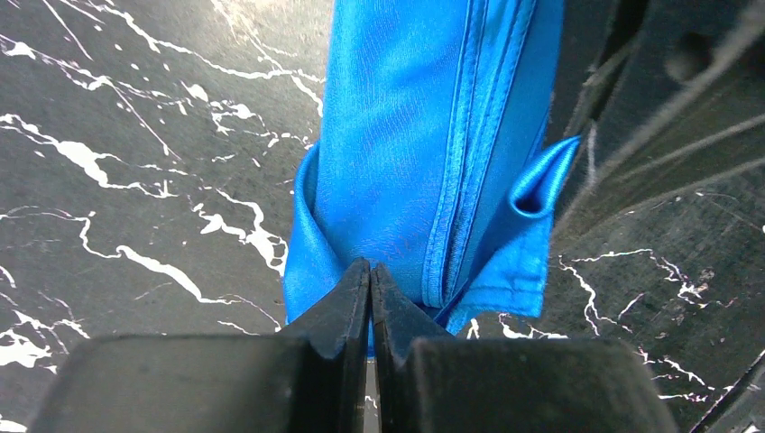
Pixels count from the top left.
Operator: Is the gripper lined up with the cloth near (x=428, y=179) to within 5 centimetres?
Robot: Yes.
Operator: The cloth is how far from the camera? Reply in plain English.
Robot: 17.4 centimetres, roughly.
